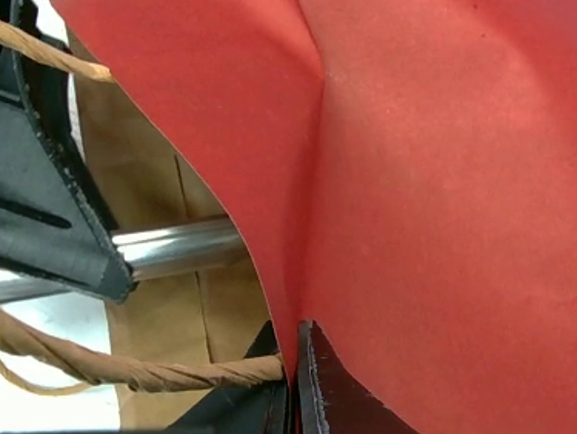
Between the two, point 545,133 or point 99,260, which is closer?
point 99,260

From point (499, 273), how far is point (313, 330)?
136 millimetres

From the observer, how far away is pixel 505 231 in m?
0.25

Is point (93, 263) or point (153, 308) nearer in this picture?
point (93, 263)

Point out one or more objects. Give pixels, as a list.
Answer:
- tan string handle (25,343)

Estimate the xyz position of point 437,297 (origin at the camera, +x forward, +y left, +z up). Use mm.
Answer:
(232, -57, -31)

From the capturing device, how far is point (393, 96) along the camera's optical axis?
0.25 m

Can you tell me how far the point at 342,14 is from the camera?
24.5cm

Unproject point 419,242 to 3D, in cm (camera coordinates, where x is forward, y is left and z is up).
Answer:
(23.4, -5.1, -1.0)

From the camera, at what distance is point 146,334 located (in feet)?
0.94

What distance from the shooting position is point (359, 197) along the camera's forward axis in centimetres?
22.9

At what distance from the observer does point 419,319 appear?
22.7 centimetres

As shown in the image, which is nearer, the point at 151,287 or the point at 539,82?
the point at 539,82

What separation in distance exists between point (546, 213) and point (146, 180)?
19.2 centimetres

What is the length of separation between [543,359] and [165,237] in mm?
161

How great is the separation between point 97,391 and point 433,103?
220mm

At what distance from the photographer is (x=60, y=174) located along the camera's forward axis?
8.64 inches

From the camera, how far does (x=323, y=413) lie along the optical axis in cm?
8.8
